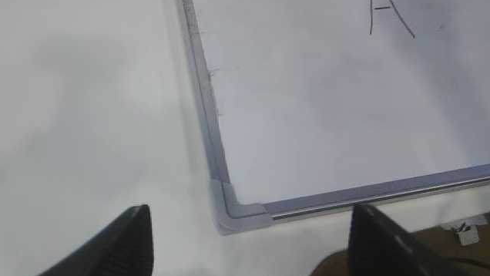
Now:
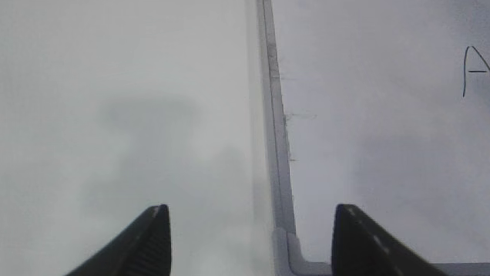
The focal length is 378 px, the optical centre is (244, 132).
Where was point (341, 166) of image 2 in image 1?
[266, 113]
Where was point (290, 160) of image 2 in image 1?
[218, 115]
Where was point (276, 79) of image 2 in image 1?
[196, 34]
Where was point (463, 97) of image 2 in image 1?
[370, 35]
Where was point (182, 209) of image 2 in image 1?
[119, 176]
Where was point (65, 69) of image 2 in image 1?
out of view
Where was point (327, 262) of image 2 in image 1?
[260, 202]
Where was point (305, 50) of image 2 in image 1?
[222, 1]
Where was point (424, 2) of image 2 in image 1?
out of view
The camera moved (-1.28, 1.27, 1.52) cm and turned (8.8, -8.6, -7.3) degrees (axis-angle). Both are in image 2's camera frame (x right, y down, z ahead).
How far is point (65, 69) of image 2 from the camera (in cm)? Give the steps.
Match in image 1: out of view, so can't triangulate
Depth ≈ 38.5 cm
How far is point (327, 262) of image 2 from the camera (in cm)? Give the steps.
Match in image 1: (260, 202)
Lens distortion: small
Corrected for the turn = (260, 202) rotated by (-8.8, 8.6, 7.3) degrees = (306, 271)
Disparity in x = 306 − 327 = -21 px
Pixels from centre = 306 − 244 = 62 px
Depth = (focal length × move right − pixels from centre × move ahead) / disparity = (378 × (-1.28) − 62 × 1.52) / (-21) = (-483.84 − 94.24) / (-21) = -578.08 / (-21) = 27.5 cm
